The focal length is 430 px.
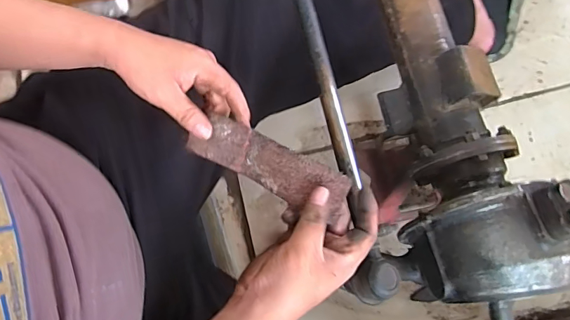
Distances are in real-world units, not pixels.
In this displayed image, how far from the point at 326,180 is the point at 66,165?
23.6cm

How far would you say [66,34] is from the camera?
1.340 feet

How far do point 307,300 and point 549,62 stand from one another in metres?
0.744

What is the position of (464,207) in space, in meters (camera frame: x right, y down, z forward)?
(0.182, 0.048, 0.432)

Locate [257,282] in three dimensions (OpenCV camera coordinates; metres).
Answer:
(-0.024, 0.109, 0.378)

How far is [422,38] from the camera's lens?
53.3cm

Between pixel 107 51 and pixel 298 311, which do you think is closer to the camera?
pixel 298 311

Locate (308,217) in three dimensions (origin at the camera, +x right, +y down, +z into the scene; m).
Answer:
(0.021, 0.051, 0.374)

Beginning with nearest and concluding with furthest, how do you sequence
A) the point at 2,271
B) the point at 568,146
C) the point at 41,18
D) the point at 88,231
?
the point at 2,271 < the point at 88,231 < the point at 41,18 < the point at 568,146

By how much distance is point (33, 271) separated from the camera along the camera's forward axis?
29.9 cm

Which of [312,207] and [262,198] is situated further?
[262,198]

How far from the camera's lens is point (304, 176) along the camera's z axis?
400mm

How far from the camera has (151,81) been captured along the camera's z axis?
1.398 ft

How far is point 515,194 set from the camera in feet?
1.377

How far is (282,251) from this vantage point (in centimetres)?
37.6

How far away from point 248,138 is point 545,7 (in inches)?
29.85

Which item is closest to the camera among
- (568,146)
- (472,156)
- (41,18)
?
(41,18)

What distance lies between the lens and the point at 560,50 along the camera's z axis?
832mm

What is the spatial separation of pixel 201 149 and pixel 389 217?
0.429m

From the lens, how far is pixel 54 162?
37.3cm

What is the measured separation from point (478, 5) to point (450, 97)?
1.133 ft

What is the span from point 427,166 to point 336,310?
377mm

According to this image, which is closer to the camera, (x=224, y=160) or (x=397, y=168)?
(x=224, y=160)
